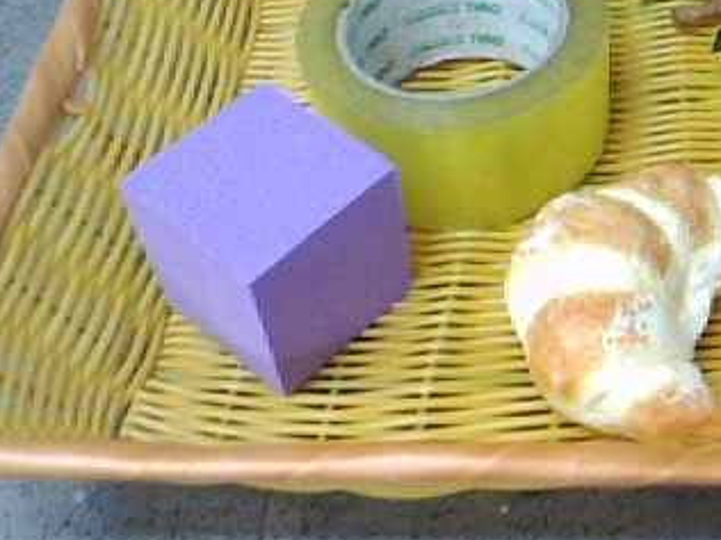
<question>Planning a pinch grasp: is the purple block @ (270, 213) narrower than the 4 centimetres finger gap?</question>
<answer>no</answer>
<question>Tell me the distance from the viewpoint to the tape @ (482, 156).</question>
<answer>~36.9 centimetres</answer>
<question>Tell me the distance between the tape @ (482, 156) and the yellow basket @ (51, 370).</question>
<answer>~14.9 centimetres</answer>
